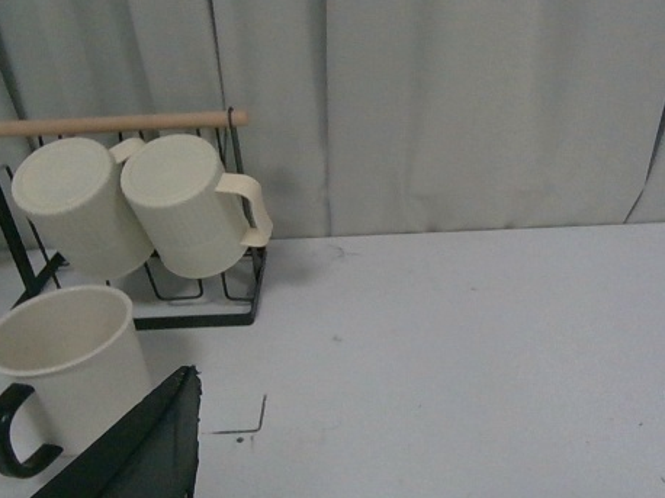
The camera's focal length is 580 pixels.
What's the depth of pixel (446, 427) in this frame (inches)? 16.4 in
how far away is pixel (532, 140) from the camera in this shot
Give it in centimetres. 57.4 cm
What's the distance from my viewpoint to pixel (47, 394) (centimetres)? 36.9 cm
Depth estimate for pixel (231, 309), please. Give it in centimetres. 54.3 cm
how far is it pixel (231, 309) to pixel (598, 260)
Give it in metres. 0.380 m
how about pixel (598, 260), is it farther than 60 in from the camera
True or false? False
